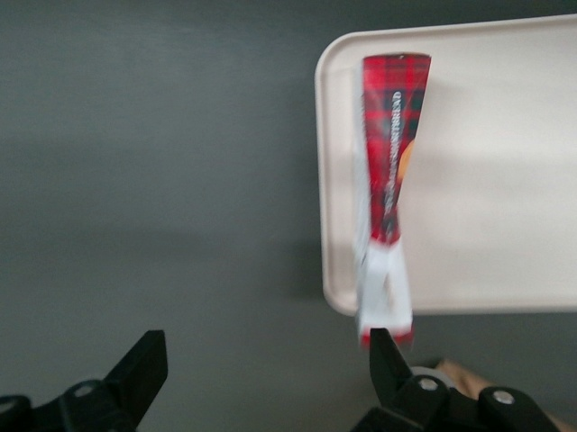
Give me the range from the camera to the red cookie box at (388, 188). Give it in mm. It's roughly 224 millimeters from the lens.
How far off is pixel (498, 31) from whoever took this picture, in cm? The depth is 28.8 centimeters.
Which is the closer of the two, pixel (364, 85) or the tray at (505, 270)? Pixel (364, 85).
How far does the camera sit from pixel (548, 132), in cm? 31.0 centimeters from the camera.
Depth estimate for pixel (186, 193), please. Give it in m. Looks like 0.352 meters.
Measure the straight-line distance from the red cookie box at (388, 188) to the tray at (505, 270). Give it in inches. My estimate is 8.3 inches.
